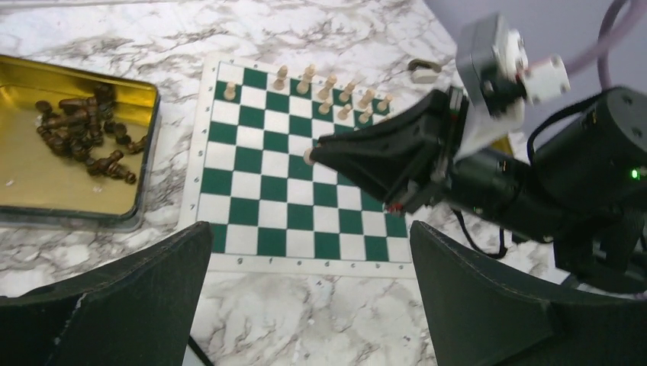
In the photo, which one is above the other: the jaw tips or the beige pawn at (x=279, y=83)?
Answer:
the beige pawn at (x=279, y=83)
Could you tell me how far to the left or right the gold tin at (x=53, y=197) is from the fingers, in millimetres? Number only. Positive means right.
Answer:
-281
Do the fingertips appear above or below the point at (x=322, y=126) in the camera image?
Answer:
below
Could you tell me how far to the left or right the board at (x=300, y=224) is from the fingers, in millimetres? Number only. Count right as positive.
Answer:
-26
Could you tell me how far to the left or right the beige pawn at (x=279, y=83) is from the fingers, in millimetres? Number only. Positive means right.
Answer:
-65
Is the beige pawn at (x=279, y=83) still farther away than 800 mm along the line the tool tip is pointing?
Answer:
no
